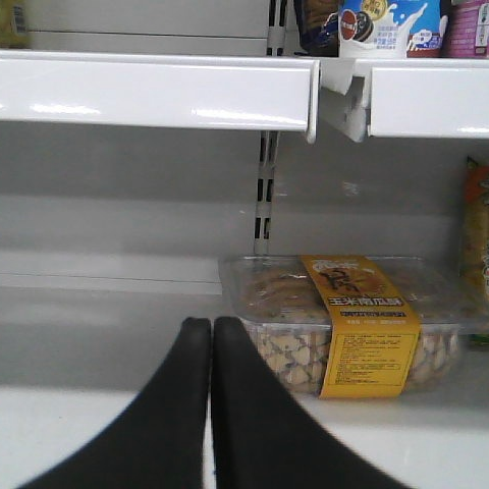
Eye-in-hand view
* **range to the yellow label @ (375,326) from gripper tips:** 32.8 cm
